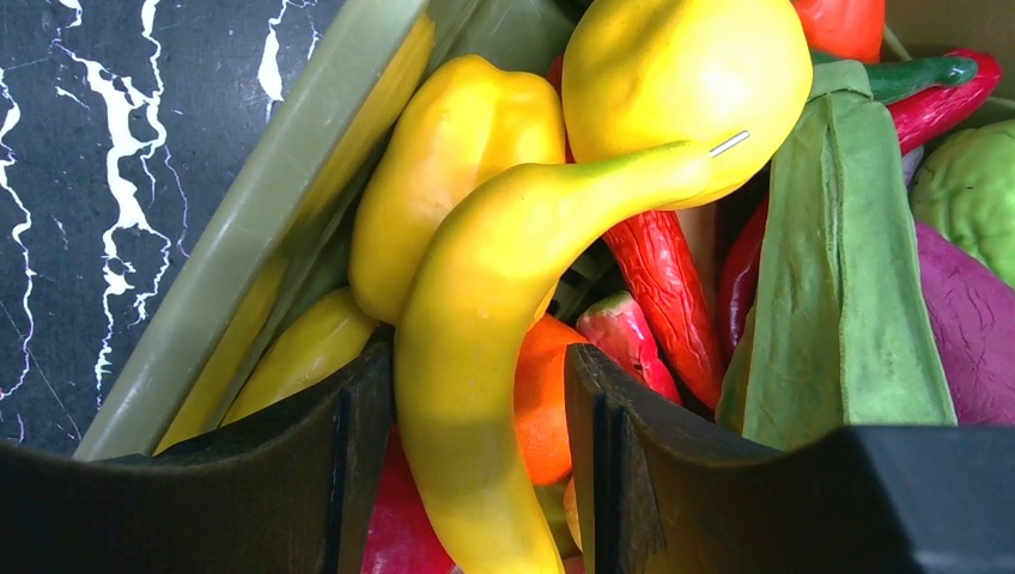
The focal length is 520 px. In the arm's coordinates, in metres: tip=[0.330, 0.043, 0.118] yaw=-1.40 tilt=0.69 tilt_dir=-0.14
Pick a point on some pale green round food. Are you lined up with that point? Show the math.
Pale green round food: pixel (964, 185)
Going straight down, the gripper lands at: (479, 352)
Error right in the image ~ 0.187 m
Error up in the image ~ 0.046 m
Image right, in the arm's axes = (cos(yaw), sin(yaw)) = (cos(-1.40), sin(-1.40)) = (0.170, -0.985)
Image up, in the arm's axes = (-sin(yaw), cos(yaw)) = (0.985, 0.170)
Move = error right * image right + error up * image up = 0.187 * (0.170, -0.985) + 0.046 * (0.985, 0.170) = (0.077, -0.176) m
Goal = tip + move = (0.330, 0.043) + (0.077, -0.176) = (0.407, -0.133) m
Length of the move = sqrt(0.077**2 + (-0.176)**2) = 0.192 m
Lined up (within 0.02 m)? 0.192 >= 0.02, so no
